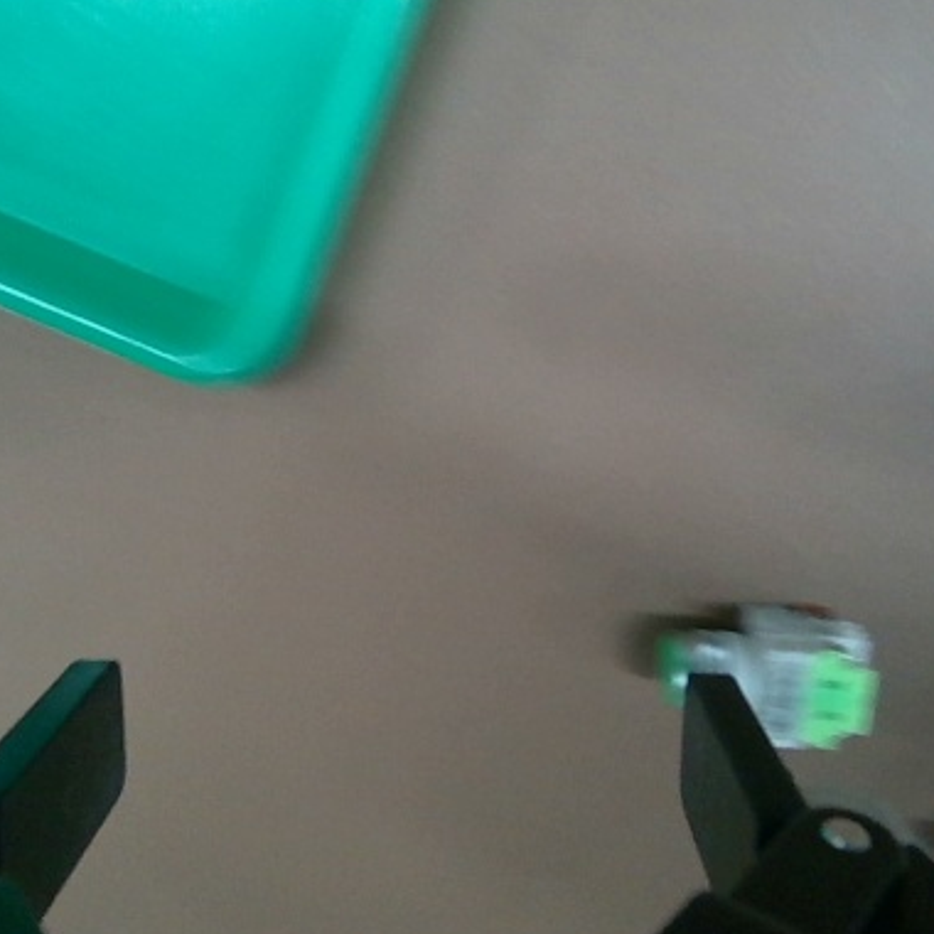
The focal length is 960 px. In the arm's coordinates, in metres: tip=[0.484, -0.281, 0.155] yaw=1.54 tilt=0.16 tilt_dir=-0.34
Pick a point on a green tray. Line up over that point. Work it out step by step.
Green tray: pixel (55, 35)
Where the gripper would land: (457, 438)
Error right in the image ~ -0.120 m
Error up in the image ~ 0.132 m
Image right, in the arm's axes = (cos(yaw), sin(yaw)) = (cos(1.54), sin(1.54)) = (0.031, 1.000)
Image up, in the arm's axes = (-sin(yaw), cos(yaw)) = (-1.000, 0.031)
Move = error right * image right + error up * image up = -0.120 * (0.031, 1.000) + 0.132 * (-1.000, 0.031) = (-0.136, -0.116) m
Target = tip + move = (0.484, -0.281) + (-0.136, -0.116) = (0.348, -0.397) m
Distance to move = sqrt((-0.136)**2 + (-0.116)**2) = 0.179 m
Already lined up (within 0.02 m)? 0.179 >= 0.02, so no
